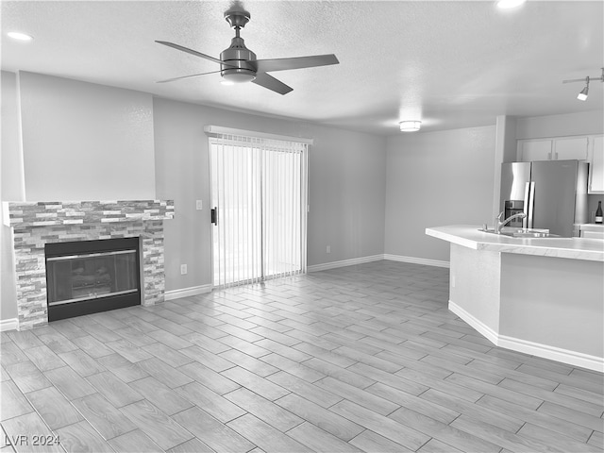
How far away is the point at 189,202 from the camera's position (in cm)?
524

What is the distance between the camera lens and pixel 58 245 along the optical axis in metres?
4.21

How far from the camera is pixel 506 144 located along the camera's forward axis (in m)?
6.00

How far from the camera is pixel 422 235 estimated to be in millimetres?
7785

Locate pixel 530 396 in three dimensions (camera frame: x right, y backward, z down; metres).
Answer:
(1.55, -2.71, 1.16)

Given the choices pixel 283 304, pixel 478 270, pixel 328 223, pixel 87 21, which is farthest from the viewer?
pixel 328 223

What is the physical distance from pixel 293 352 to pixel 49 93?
349 cm

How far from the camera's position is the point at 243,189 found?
226 inches

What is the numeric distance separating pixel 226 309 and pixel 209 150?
213 cm

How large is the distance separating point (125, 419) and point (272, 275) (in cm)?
396

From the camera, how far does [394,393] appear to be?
275cm

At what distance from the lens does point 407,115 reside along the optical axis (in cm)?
588

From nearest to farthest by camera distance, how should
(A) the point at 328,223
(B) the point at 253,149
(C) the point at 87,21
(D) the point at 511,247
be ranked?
(C) the point at 87,21 < (D) the point at 511,247 < (B) the point at 253,149 < (A) the point at 328,223

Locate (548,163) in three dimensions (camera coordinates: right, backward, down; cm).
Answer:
(333, -539, -85)

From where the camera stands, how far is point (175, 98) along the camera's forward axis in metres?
4.92

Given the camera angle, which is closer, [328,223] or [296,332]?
[296,332]

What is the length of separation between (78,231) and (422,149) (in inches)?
238

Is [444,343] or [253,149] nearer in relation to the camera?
[444,343]

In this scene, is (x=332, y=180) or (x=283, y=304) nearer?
(x=283, y=304)

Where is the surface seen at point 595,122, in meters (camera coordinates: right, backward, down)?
(4.06, -5.52, -1.44)

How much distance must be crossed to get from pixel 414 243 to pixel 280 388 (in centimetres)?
570

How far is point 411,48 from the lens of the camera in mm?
3145

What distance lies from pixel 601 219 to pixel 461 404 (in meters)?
4.36
